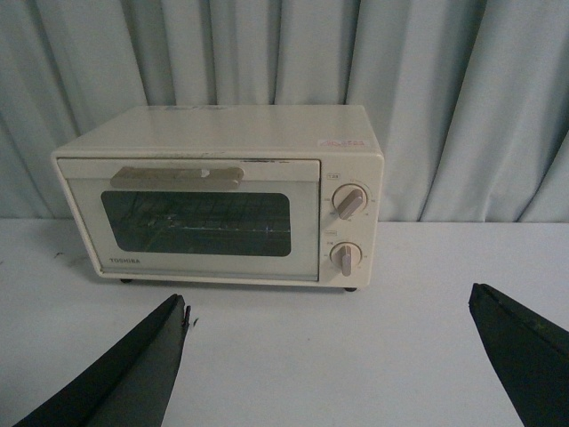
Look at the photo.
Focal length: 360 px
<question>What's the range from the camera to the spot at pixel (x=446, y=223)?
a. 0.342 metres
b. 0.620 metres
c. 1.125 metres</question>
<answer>b. 0.620 metres</answer>
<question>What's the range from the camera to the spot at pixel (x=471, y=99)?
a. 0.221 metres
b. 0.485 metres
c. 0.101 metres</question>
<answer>b. 0.485 metres</answer>
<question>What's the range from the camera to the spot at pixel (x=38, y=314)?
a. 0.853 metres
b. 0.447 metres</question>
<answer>b. 0.447 metres</answer>
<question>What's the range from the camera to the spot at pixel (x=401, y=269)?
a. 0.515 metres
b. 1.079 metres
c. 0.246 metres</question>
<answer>a. 0.515 metres</answer>
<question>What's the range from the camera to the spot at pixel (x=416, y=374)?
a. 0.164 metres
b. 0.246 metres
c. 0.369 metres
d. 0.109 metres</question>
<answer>c. 0.369 metres</answer>
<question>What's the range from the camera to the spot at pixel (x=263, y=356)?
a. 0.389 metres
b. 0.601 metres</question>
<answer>a. 0.389 metres</answer>
